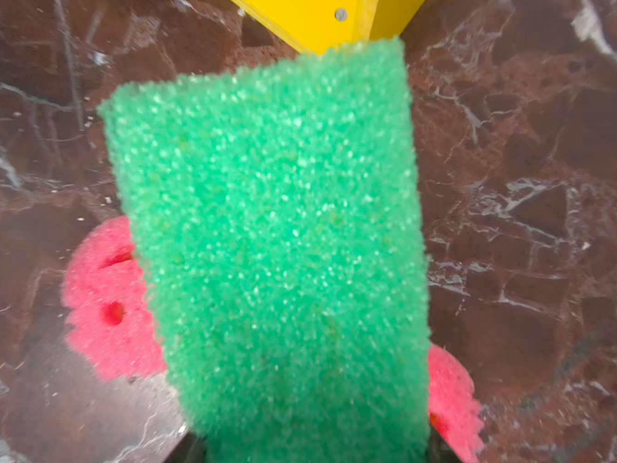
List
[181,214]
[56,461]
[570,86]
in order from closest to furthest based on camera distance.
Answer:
1. [181,214]
2. [56,461]
3. [570,86]

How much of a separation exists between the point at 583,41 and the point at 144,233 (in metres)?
0.347

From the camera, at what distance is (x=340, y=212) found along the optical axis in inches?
2.65

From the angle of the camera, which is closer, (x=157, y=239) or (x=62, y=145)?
(x=157, y=239)

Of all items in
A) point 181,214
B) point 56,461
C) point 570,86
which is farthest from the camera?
point 570,86

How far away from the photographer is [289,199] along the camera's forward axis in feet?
0.221

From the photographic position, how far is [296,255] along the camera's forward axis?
0.224 feet

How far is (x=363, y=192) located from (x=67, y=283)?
22.1 cm

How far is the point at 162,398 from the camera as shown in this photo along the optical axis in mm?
228

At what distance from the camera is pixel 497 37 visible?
257 mm

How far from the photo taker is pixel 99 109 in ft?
0.840

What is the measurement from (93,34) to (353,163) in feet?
0.999

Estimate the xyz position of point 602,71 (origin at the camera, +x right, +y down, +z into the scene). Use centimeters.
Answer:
(23.3, -11.8, 25.3)

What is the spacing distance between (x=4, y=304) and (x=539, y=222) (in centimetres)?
42.0

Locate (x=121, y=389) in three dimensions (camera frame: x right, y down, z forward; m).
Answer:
(-0.143, 0.113, 0.229)

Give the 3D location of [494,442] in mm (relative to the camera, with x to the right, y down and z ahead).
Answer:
(138, 147, 221)

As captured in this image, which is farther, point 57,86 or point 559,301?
point 57,86

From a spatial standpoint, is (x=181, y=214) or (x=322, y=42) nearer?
(x=181, y=214)

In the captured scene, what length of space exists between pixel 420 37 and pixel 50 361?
37.6 centimetres

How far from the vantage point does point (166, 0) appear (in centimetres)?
26.6

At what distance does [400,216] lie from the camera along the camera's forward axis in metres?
0.067

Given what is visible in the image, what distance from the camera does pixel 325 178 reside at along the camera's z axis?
0.067 metres

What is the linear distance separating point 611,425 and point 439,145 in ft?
0.765
